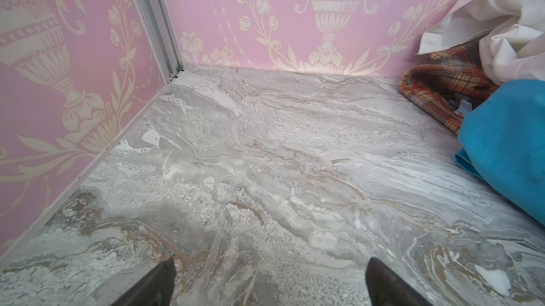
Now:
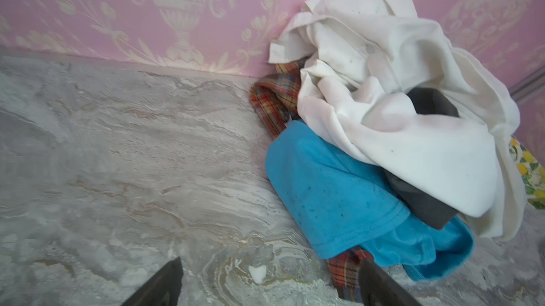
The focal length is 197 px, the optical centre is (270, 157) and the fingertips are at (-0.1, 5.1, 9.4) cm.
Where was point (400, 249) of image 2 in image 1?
out of view
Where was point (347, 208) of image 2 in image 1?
out of view
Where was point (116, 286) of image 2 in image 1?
[306, 245]
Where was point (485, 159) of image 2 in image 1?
out of view
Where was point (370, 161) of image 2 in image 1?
out of view
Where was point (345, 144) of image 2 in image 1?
out of view
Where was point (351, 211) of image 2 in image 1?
out of view
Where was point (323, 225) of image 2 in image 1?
out of view
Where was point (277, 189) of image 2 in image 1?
[488, 170]
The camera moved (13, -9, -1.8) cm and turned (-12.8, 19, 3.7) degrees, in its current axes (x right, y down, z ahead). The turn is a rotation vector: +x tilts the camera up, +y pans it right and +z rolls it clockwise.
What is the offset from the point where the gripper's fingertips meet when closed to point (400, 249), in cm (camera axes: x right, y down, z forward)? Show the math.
Match in image 1: out of view, so can't triangulate
Depth ~ 25.6 cm
Right of the camera ~ 16.9 cm
Down from the camera ~ 11.2 cm
Offset = (right, down, depth) - fingertips = (16.9, 11.2, 25.6) - (-0.1, 5.1, 9.4) = (17.0, 6.1, 16.2) cm
Between the fingers? no
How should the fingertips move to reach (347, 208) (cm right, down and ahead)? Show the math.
Match in image 1: out of view, so can't triangulate
Depth ~ 22.8 cm
Right of the camera ~ 8.9 cm
Down from the camera ~ 5.6 cm
Offset = (right, down, depth) - fingertips = (8.9, 5.6, 22.8) - (-0.1, 5.1, 9.4) = (9.0, 0.5, 13.4) cm
Between the fingers? no
